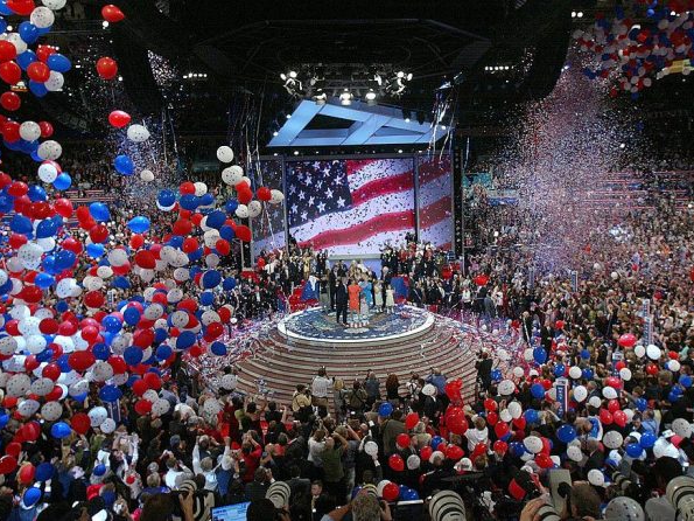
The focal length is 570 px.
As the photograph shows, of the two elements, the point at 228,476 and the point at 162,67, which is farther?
the point at 162,67

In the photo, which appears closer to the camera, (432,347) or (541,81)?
(432,347)

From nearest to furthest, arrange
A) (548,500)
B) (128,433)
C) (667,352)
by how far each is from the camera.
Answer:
(548,500)
(128,433)
(667,352)

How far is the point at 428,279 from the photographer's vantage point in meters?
16.1

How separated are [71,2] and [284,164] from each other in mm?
8718

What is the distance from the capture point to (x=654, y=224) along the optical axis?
801 inches

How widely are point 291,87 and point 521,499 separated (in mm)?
11965

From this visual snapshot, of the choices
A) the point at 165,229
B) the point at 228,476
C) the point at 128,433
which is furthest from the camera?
the point at 165,229

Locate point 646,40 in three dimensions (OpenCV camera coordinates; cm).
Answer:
(469, -344, 898)

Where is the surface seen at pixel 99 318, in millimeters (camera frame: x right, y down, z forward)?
(-3298, 770, 7631)

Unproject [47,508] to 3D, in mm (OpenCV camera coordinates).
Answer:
(-2322, 1920, 4430)

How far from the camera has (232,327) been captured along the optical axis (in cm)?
1440

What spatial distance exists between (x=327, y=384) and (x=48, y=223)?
472 centimetres

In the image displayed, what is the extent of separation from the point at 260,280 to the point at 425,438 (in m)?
10.2

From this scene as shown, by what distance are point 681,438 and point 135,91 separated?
40.5 ft

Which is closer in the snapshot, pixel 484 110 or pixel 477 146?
pixel 484 110

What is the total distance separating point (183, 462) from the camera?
6.50m

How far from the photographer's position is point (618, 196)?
23503mm

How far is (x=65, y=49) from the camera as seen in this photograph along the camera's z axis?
2059cm

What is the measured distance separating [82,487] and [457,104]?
16.5 m

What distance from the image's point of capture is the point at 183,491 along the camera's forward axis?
4.11 meters

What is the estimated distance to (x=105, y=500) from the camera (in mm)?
5294

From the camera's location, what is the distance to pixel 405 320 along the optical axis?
13411mm
